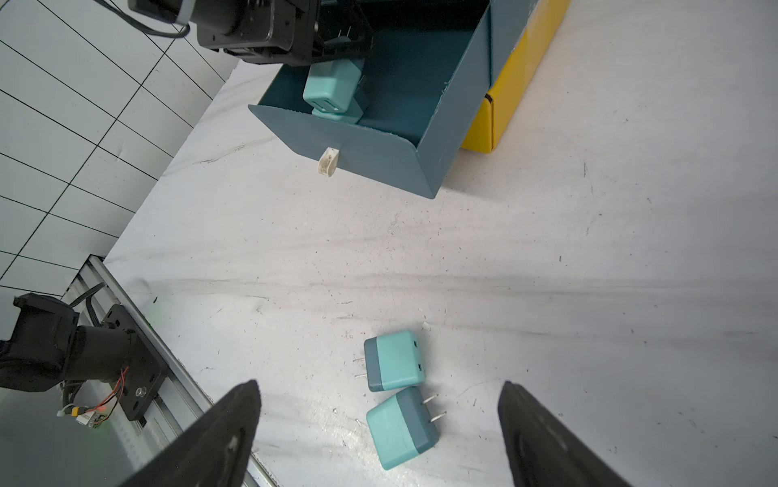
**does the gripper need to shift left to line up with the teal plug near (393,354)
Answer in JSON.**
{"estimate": false}

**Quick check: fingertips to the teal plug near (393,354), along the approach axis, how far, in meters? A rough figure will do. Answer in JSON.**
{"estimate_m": 0.11}

